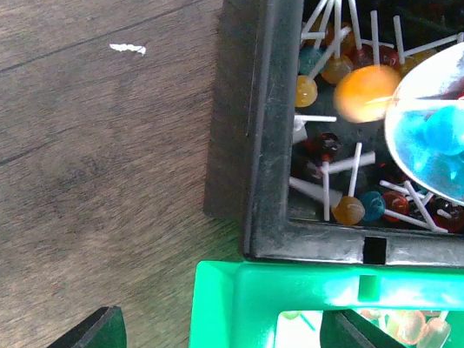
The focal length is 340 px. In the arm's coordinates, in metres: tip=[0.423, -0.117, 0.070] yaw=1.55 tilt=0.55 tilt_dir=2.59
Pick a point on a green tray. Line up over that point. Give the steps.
Green tray: pixel (240, 297)
Going straight down, the gripper lands at: (223, 325)
Error right in the image: about -0.001 m
Error up in the image: about 0.011 m
Image right, in the arm's axes = (cos(yaw), sin(yaw)) = (cos(1.55), sin(1.55)) = (0.021, 1.000)
Image up, in the arm's axes = (-sin(yaw), cos(yaw)) = (-1.000, 0.021)
Move = error right * image right + error up * image up = -0.001 * (0.021, 1.000) + 0.011 * (-1.000, 0.021) = (-0.011, -0.001) m
Target = tip + move = (0.423, -0.117) + (-0.011, -0.001) = (0.412, -0.118) m
Distance to move = sqrt((-0.011)^2 + (-0.001)^2) = 0.011 m
Lined up before the move (within 0.02 m)? 0.011 < 0.02, so yes
